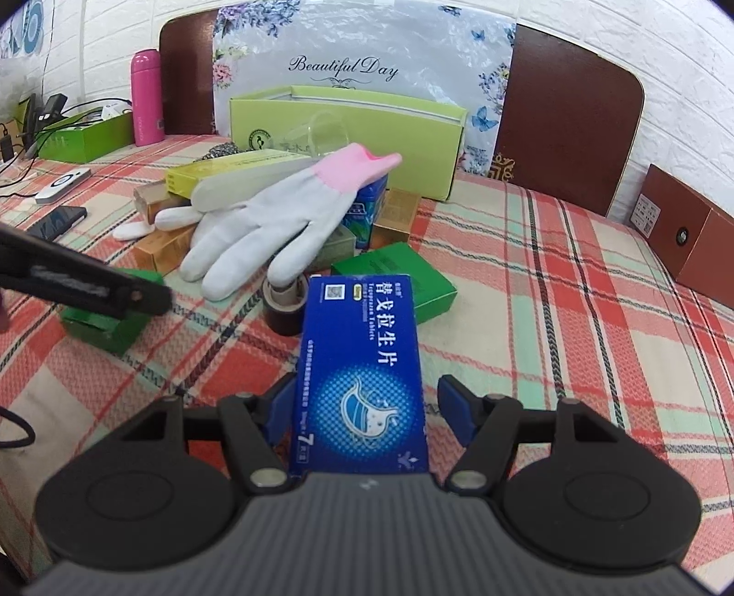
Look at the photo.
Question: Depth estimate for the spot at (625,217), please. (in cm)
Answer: Around 42.9 cm

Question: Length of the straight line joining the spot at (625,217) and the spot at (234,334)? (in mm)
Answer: Around 575 mm

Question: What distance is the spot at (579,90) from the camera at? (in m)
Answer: Around 0.343 m

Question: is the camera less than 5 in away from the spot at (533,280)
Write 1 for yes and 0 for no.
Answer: 0

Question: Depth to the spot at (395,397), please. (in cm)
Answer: Around 12.7 cm

